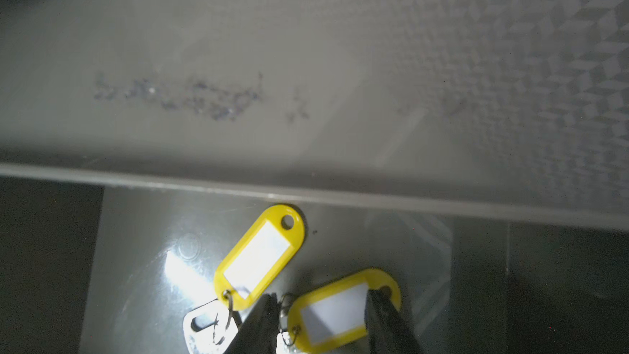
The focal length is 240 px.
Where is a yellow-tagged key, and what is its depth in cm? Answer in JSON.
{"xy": [258, 257], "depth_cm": 10.8}
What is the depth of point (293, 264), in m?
0.11
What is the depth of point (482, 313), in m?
0.10
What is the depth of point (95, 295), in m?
0.12
